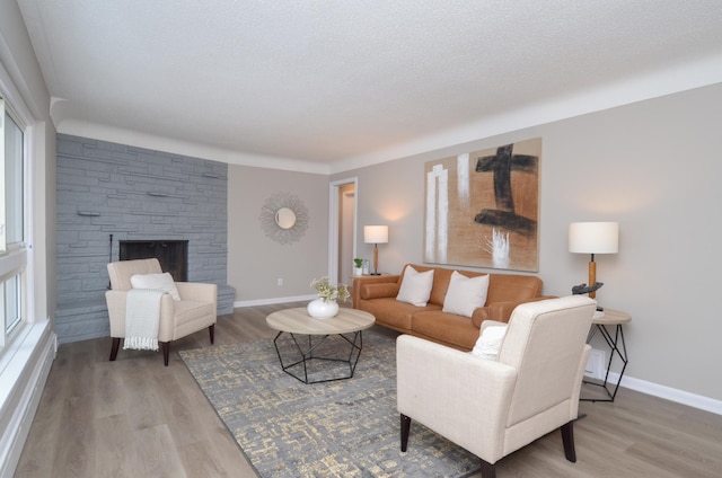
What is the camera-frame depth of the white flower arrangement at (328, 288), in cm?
321.5
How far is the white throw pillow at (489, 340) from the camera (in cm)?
174.9
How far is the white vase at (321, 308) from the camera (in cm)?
321.7
